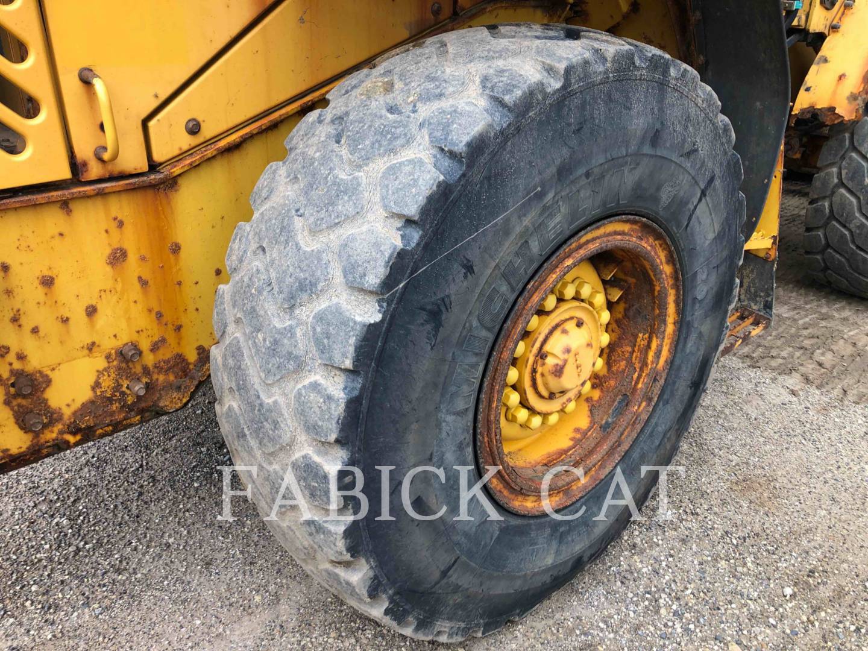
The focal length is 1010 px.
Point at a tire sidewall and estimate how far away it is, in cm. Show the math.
Pixel: (483, 300)
Opposite edges: (408, 609), (656, 79)
Size in the image = sqrt((656 - 408)^2 + (609 - 79)^2) = 585 px
Actual size: about 141.0 cm
Distance = focal length * actual size / size in the image = 1010 * 141.0 / 585 = 243.4 cm
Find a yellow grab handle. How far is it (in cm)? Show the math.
Pixel: (105, 114)
Opposite edges: (88, 68), (113, 160)
Size in the image = sqrt((113 - 88)^2 + (160 - 68)^2) = 95 px
Actual size: about 20.7 cm
Distance = focal length * actual size / size in the image = 1010 * 20.7 / 95 = 220.1 cm
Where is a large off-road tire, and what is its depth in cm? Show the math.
Pixel: (424, 307)
Opposite edges: (315, 576), (593, 34)
Size in the image = sqrt((593 - 315)^2 + (576 - 34)^2) = 609 px
Actual size: about 140.2 cm
Distance = focal length * actual size / size in the image = 1010 * 140.2 / 609 = 232.5 cm
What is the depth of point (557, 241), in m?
2.465
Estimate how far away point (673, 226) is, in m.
2.772
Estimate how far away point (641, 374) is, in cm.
301.2
